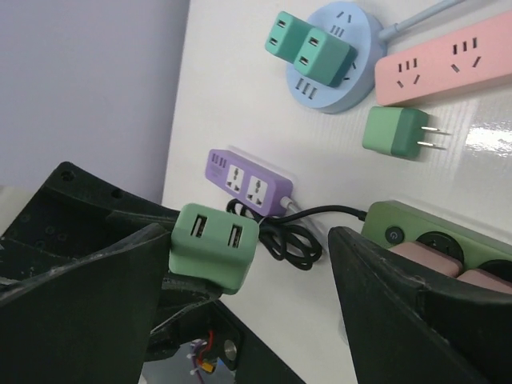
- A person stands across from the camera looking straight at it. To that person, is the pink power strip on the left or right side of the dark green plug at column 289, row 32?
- left
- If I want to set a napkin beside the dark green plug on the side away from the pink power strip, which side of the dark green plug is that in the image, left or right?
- left
